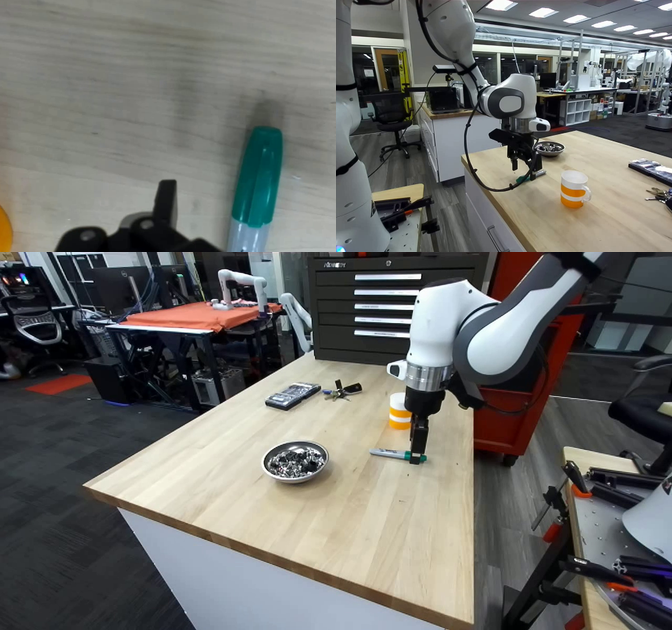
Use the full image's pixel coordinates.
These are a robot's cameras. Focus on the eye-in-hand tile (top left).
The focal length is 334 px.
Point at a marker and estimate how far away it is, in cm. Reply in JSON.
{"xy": [258, 184], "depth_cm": 16.5}
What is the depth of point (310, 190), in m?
0.19
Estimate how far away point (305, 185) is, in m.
0.18
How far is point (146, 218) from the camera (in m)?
0.12
